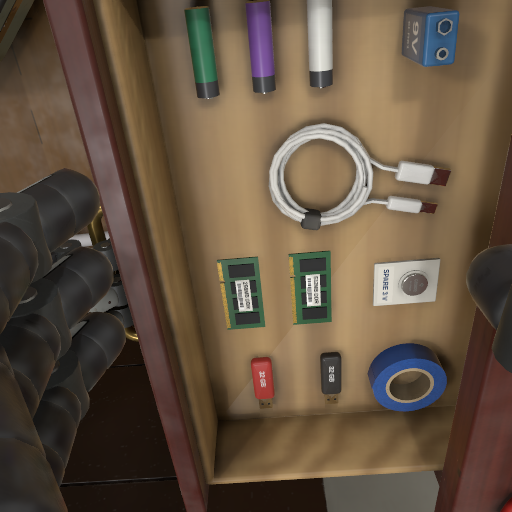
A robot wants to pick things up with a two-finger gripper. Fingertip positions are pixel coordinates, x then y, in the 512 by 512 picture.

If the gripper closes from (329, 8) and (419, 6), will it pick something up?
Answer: No

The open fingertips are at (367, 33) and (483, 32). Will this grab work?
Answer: Yes

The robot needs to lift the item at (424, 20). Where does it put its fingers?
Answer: [[389, 36], [461, 32]]

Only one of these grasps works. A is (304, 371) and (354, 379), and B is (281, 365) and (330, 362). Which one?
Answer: A

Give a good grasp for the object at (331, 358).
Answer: [[308, 379], [353, 376]]

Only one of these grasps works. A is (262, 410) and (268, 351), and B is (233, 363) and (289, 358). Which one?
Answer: B

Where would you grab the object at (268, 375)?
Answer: [[241, 382], [285, 381]]

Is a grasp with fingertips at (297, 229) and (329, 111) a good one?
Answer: Yes

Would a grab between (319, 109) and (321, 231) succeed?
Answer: Yes

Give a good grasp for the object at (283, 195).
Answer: [[320, 232], [337, 110]]

